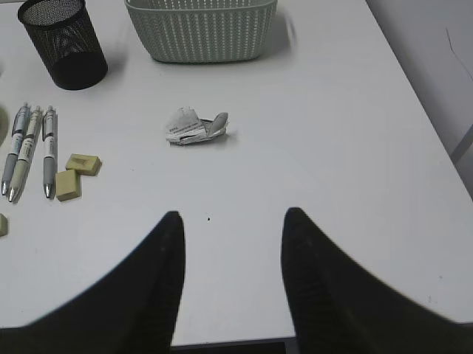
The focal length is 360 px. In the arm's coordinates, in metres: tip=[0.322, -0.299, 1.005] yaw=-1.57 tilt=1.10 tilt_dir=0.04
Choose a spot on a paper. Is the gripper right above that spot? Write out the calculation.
Paper: at (194, 127)
Where the gripper would land: below the picture
Offset right in the picture ≈ -0.056 m
Offset up in the picture ≈ 0.237 m
Picture right, in the arm's axes = (cos(yaw), sin(yaw)) = (cos(-1.57), sin(-1.57)) = (0.001, -1.000)
Picture up, in the arm's axes = (-sin(yaw), cos(yaw)) = (1.000, 0.001)
Move = offset right · picture right + offset up · picture up = -0.056 · (0.001, -1.000) + 0.237 · (1.000, 0.001) = (0.237, 0.056) m
Target = tip + move = (0.322, -0.299) + (0.237, 0.056) = (0.559, -0.243) m
Length of the move = √(0.237² + 0.056²) = 0.244 m
Lined up (within 0.02 m)? 0.244 ≥ 0.02, so no
